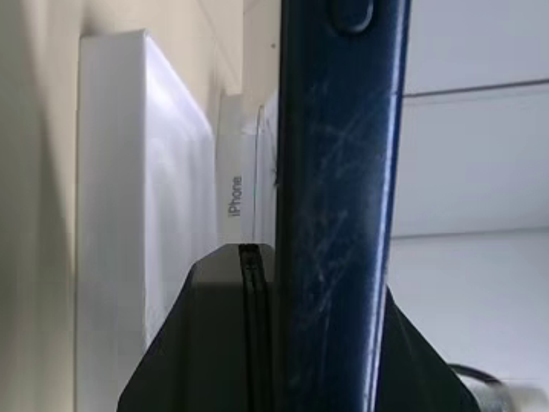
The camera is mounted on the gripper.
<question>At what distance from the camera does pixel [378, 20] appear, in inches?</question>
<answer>The distance between the lens and pixel [378, 20] is 2.2 inches.</answer>
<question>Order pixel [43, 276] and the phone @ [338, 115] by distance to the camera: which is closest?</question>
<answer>When pixel [43, 276] and the phone @ [338, 115] are compared by distance to the camera, the closer is the phone @ [338, 115].</answer>
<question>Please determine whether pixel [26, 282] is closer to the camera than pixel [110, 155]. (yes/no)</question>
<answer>yes</answer>
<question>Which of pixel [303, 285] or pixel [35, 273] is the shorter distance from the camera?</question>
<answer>Of pixel [35, 273] and pixel [303, 285], the one nearer the lens is pixel [303, 285].</answer>
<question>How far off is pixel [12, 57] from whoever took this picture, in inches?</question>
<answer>Pixel [12, 57] appears at a camera distance of 6.4 inches.</answer>
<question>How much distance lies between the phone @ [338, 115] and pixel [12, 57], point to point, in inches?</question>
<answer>Pixel [12, 57] lies at a distance from the phone @ [338, 115] of about 5.4 inches.</answer>
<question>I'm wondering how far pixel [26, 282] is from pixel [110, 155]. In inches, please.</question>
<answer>The distance from pixel [110, 155] to pixel [26, 282] is 2.1 inches.</answer>
